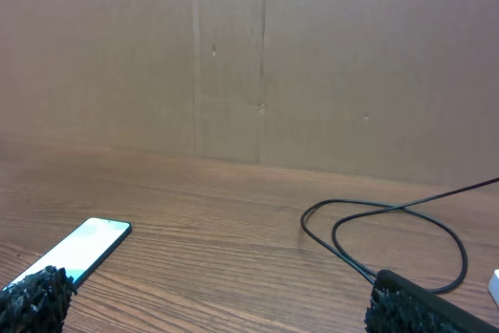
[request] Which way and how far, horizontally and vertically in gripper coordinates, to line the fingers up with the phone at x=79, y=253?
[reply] 185 millimetres to the left; 188 millimetres down
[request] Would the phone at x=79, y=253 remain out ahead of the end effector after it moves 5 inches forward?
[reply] Yes
